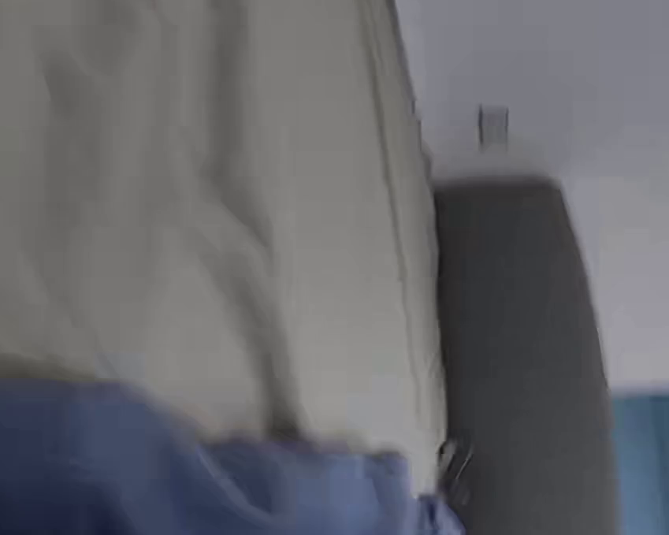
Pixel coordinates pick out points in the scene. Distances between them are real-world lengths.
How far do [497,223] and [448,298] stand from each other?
350 mm

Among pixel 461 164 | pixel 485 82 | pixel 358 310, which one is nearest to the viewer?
pixel 358 310

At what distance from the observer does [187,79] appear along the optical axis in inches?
5.57

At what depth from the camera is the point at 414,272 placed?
2.476 feet

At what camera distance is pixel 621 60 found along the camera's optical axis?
1132mm

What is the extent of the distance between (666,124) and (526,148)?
0.53m

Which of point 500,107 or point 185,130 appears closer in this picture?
point 185,130

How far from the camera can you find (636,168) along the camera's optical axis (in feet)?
4.75

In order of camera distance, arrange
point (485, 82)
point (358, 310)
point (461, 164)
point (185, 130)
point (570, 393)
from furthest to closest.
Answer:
point (461, 164)
point (485, 82)
point (570, 393)
point (358, 310)
point (185, 130)

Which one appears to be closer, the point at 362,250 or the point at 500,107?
the point at 362,250

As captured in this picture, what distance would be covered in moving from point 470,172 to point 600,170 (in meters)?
0.50

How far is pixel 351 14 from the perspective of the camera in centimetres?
44.3

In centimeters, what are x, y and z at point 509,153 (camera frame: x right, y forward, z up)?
(61.4, 152.8, 43.5)

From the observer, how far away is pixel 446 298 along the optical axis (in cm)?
136.7

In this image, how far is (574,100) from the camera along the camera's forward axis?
129.5 centimetres

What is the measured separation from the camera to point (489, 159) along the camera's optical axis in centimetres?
156.8

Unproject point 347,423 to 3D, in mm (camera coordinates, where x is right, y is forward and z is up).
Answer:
(9, 278, -101)

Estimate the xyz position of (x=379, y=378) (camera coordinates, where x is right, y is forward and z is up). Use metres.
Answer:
(0.039, 0.382, -0.097)

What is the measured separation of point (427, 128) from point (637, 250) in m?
0.85

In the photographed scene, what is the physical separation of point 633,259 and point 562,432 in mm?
726

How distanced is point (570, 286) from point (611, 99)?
0.65m

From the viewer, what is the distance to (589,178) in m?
1.55
